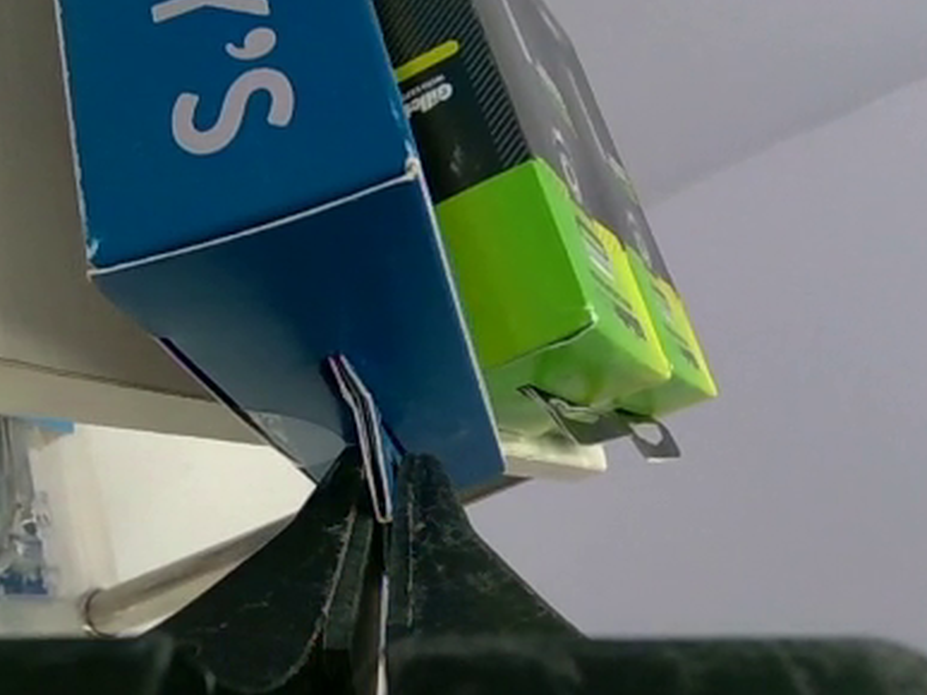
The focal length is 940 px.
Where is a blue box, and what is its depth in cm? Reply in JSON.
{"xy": [247, 171], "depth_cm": 9.6}
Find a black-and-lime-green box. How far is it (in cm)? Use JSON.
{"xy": [547, 276], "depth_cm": 21.7}
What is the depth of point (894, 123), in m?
0.784
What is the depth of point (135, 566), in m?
0.625
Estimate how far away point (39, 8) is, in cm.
16.2
